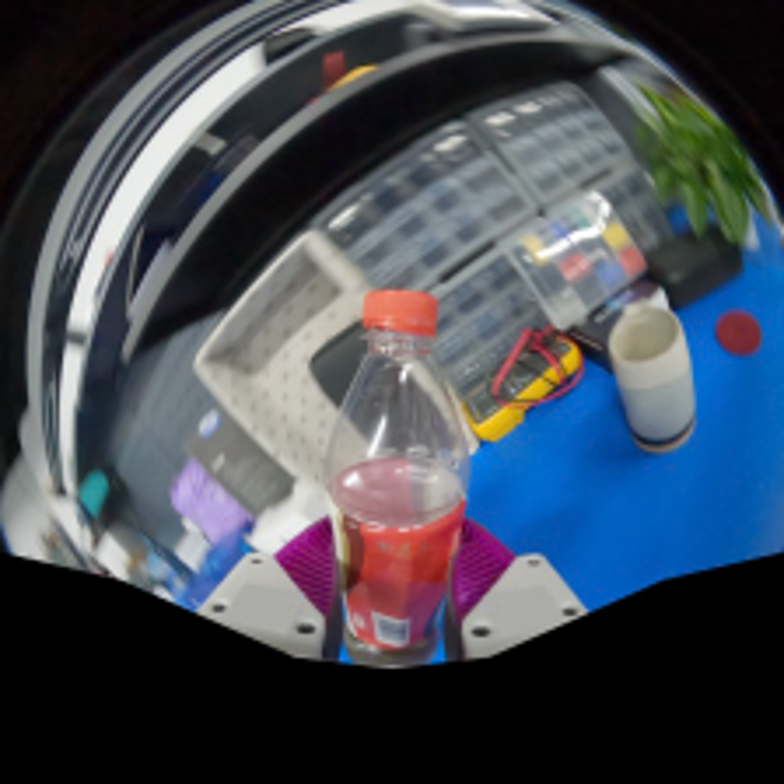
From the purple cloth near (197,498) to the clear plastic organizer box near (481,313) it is 24.7 inches.
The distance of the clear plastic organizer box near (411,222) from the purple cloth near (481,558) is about 15.6 inches.
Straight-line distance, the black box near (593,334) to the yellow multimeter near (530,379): 4.0 inches.
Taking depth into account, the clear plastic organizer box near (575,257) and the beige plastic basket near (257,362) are 19.1 inches apart.
